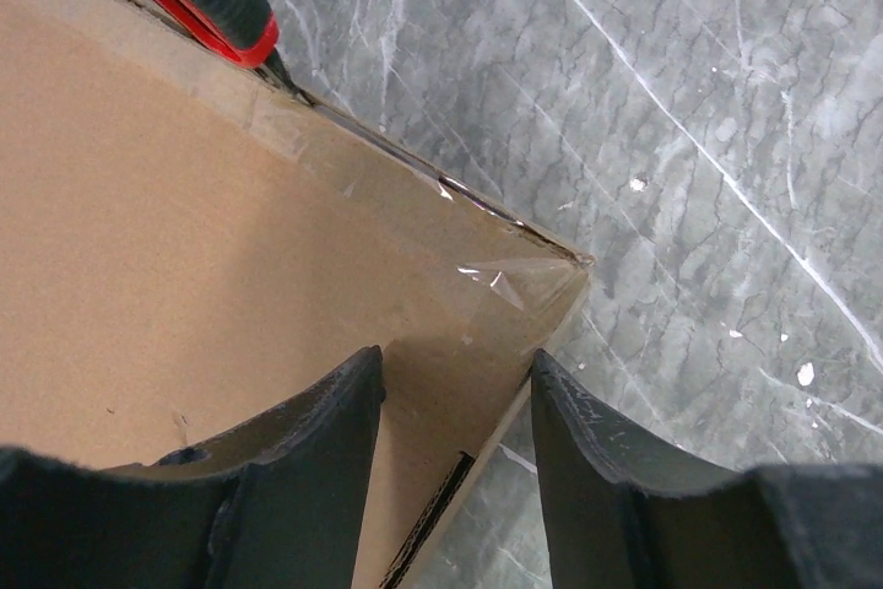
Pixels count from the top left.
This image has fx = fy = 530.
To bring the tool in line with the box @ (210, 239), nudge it left.
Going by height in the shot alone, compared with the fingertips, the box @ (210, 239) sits higher.
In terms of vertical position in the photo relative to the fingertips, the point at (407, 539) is further down.
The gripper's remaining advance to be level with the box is 3 cm.
